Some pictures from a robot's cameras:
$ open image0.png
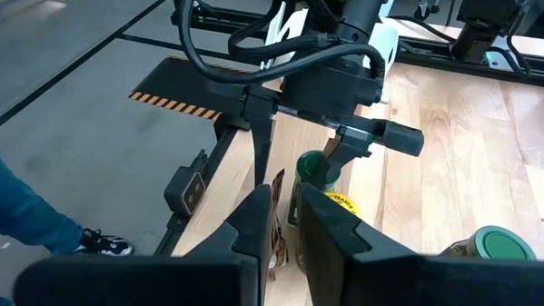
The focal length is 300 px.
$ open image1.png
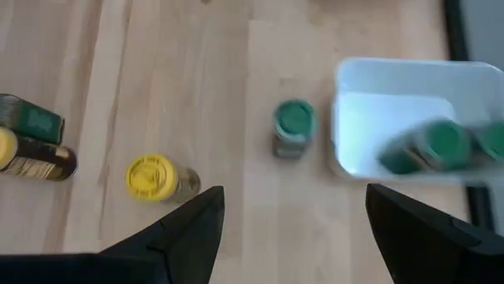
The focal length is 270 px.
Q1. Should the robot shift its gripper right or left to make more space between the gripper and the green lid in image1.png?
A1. Left

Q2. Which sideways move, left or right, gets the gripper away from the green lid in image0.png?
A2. Left

